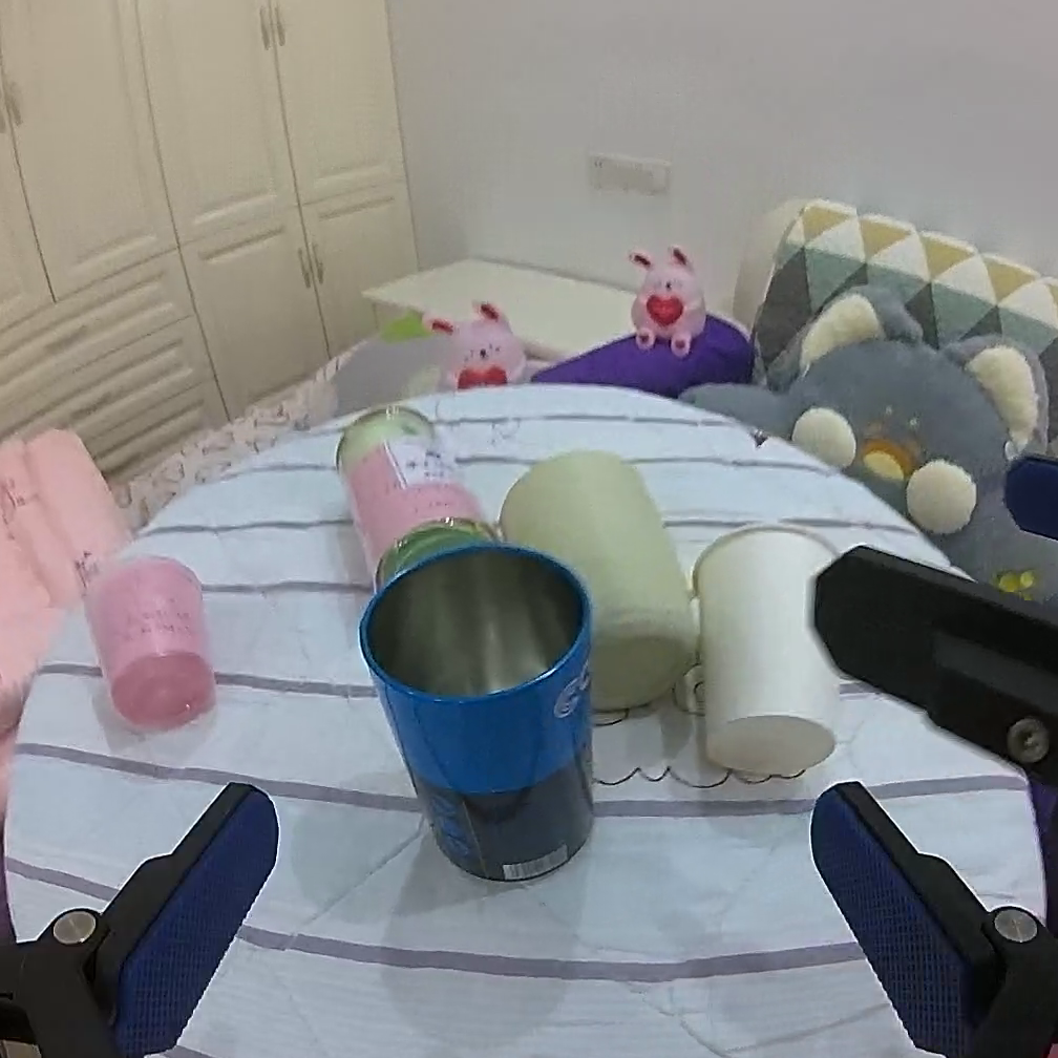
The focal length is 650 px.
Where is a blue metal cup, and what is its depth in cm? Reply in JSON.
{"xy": [485, 716], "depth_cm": 16.4}
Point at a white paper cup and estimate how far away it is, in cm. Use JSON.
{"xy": [763, 652], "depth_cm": 23.5}
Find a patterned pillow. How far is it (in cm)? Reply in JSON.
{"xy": [973, 301], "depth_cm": 71.1}
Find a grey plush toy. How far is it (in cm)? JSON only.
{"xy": [922, 436], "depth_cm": 70.7}
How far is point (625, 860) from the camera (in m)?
0.233
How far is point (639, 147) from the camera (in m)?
1.161
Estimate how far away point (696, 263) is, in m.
1.245
